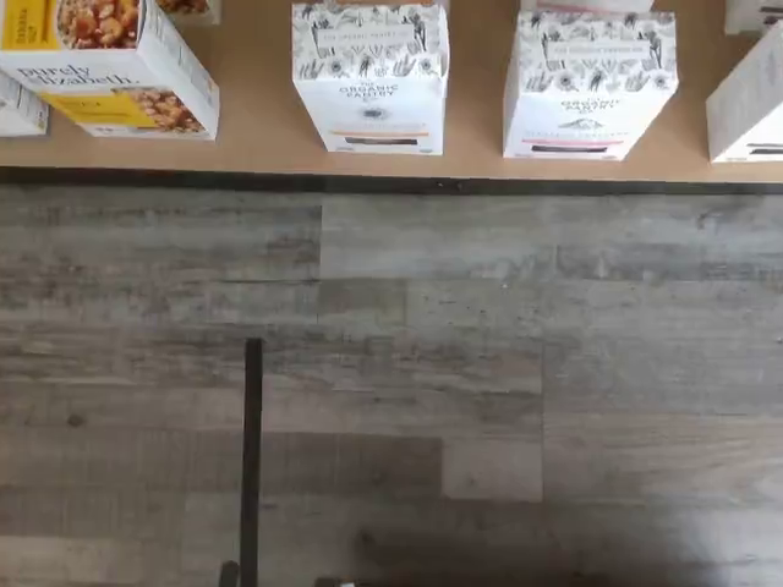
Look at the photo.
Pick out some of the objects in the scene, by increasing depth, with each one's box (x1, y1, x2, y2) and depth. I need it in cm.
- white patterned cereal box: [504, 12, 679, 160], 57.6 cm
- white patterned cereal box: [292, 4, 449, 155], 58.6 cm
- yellow and white granola box: [0, 0, 219, 139], 60.8 cm
- white patterned cereal box: [707, 23, 783, 163], 64.6 cm
- yellow and white granola box: [0, 72, 49, 137], 73.5 cm

